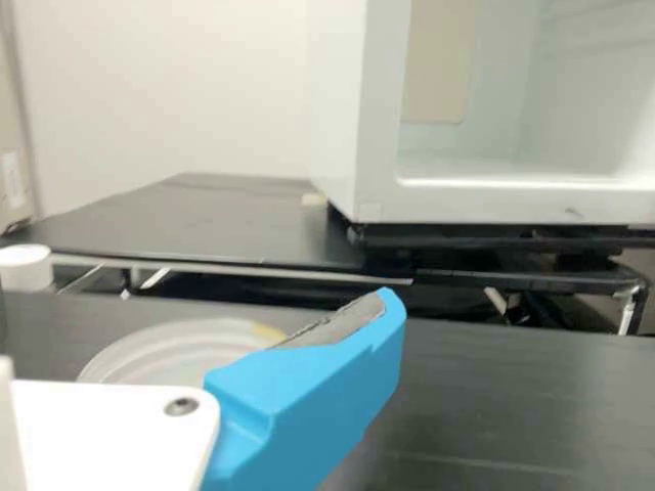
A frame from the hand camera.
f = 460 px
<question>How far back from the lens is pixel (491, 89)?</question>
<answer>62 centimeters</answer>
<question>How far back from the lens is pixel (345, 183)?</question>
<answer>40 centimeters</answer>
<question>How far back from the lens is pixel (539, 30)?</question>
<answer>60 centimeters</answer>
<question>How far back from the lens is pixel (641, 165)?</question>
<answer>45 centimeters</answer>
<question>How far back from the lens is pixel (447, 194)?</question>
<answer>38 centimeters</answer>
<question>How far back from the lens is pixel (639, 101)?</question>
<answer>45 centimeters</answer>
